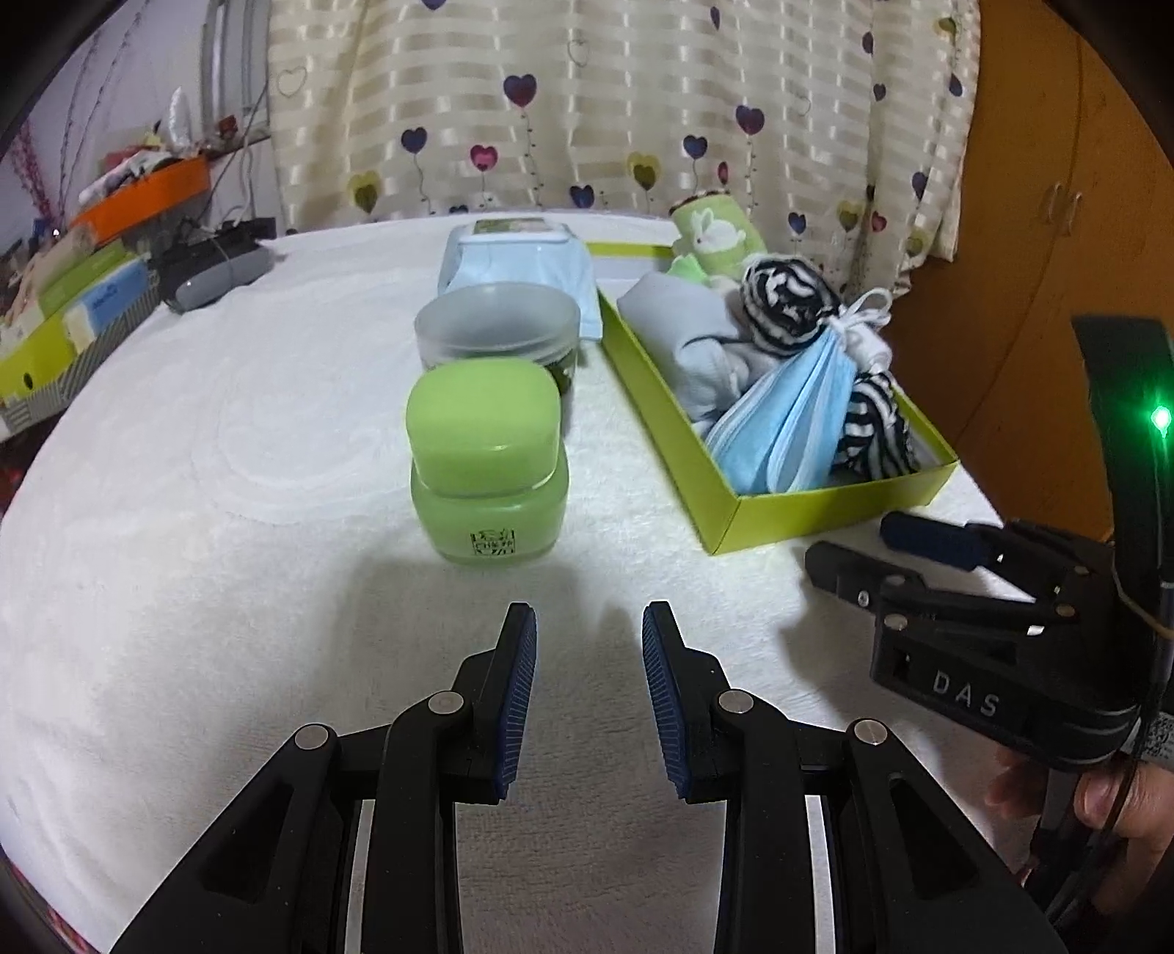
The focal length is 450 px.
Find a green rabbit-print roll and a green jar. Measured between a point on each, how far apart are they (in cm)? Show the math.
Green rabbit-print roll: at (716, 232), depth ≈ 27.6 cm
Green jar: at (485, 463), depth ≈ 12.1 cm
Gap in the image plane ≈ 21.9 cm
Depth gap = 27.6 - 12.1 = 15.5 cm
Total distance = √(gap in the image plane² + depth gap²) = √(21.9² + 15.5²) = 26.8 cm
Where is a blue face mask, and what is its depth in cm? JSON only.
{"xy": [786, 426], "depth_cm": 17.0}
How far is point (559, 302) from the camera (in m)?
0.181
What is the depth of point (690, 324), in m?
0.189
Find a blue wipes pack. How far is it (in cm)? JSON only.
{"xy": [514, 257], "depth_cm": 21.4}
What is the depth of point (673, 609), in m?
0.154
